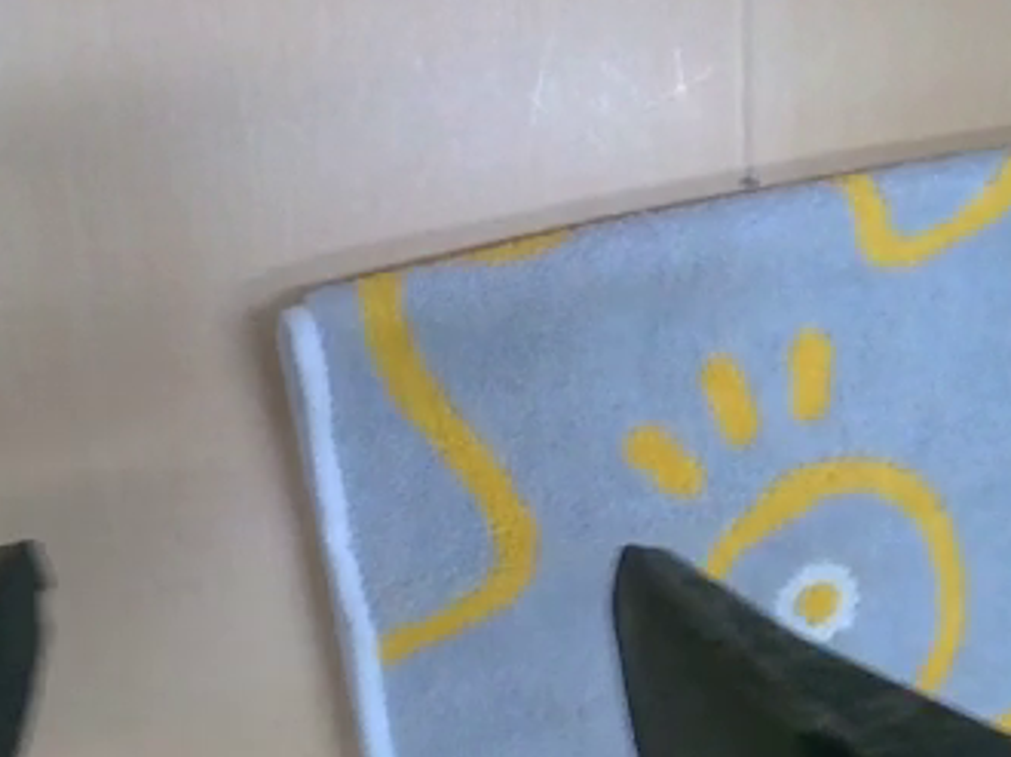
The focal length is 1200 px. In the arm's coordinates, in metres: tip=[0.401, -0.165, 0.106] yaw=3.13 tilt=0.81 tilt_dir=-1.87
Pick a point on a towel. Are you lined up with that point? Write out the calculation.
Towel: at (859, 421)
Where the gripper would land if lowered vertically: (216, 471)
Offset right in the picture ≈ 0.141 m
Offset up in the picture ≈ 0.005 m
Picture right, in the arm's axes = (cos(yaw), sin(yaw)) = (cos(3.13), sin(3.13)) = (-1.000, 0.012)
Picture up, in the arm's axes = (-sin(yaw), cos(yaw)) = (-0.012, -1.000)
Move = offset right * picture right + offset up * picture up = 0.141 * (-1.000, 0.012) + 0.005 * (-0.012, -1.000) = (-0.141, -0.003) m
New position = tip + move = (0.401, -0.165) + (-0.141, -0.003) = (0.260, -0.168) m
Length of the move = sqrt((-0.141)^2 + (-0.003)^2) = 0.141 m
Lined up (within 0.02 m)? 0.141 >= 0.02, so no
